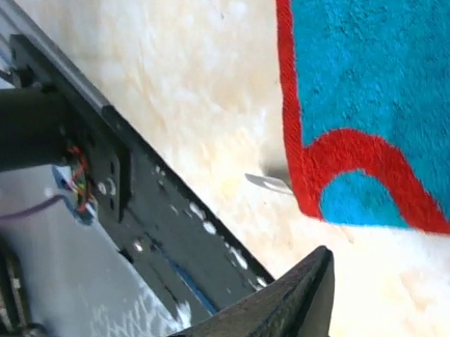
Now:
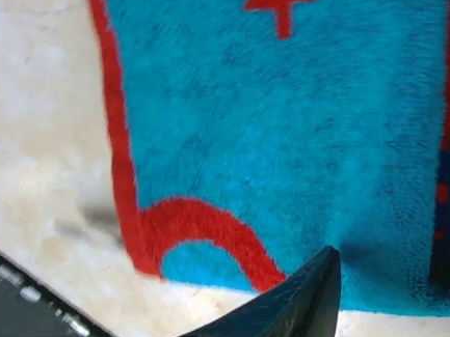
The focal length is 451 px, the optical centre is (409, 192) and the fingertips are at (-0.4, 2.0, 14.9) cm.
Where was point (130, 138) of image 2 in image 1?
[297, 81]
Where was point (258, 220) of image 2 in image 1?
[406, 140]
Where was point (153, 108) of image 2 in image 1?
[315, 49]
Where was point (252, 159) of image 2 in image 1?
[400, 77]
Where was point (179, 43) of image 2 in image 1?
out of view
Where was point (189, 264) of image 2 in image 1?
[344, 197]
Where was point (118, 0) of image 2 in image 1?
out of view
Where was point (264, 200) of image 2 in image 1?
[411, 118]
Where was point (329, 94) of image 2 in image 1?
out of view
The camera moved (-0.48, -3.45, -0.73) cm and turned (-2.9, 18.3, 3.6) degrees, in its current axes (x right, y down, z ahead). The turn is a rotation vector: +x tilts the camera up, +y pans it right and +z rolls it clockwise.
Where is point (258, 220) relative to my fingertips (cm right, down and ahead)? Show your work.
In image 1: (406, 140)
Lens distortion: small
With the camera's turn undone = (406, 140) rotated by (2.9, -18.3, -3.6) degrees = (252, 118)
Shift in y = 118 - 220 = -102 px
Pixels from centre = 118 - 192 = -74 px
Depth = (focal length * move down - pixels from centre * move ahead) / shift = (451 * (-3.45) - (-74) * (-0.73)) / (-102) = (-1555.95 - 54.02) / (-102) = -1609.97 / (-102) = 15.8 cm
Right of the camera = (x - centre x) * depth / focal length = (258 - 409) * 15.8 / 451 = -5.3 cm
Down from the camera = (y - centre y) * depth / focal length = (220 - 192) * 15.8 / 451 = 1.0 cm
From the fingertips = (right, down, depth) - fingertips = (-5.3, 1.0, 15.8) - (-0.4, 2.0, 14.9) = (-4.9, -1.0, 0.9) cm
Between the fingers? maybe
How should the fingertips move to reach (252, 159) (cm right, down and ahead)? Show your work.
In image 1: (400, 77)
Lens distortion: small
With the camera's turn undone = (400, 77) rotated by (2.9, -18.3, -3.6) degrees = (240, 50)
Shift in y = 50 - 159 = -109 px
Pixels from centre = 50 - 192 = -142 px
Depth = (focal length * move down - pixels from centre * move ahead) / shift = (451 * (-3.45) - (-142) * (-0.73)) / (-109) = (-1555.95 - 103.66) / (-109) = -1659.61 / (-109) = 15.2 cm
Right of the camera = (x - centre x) * depth / focal length = (252 - 409) * 15.2 / 451 = -5.3 cm
Down from the camera = (y - centre y) * depth / focal length = (159 - 192) * 15.2 / 451 = -1.1 cm
From the fingertips = (right, down, depth) - fingertips = (-5.3, -1.1, 15.2) - (-0.4, 2.0, 14.9) = (-4.9, -3.1, 0.3) cm
Between the fingers? no
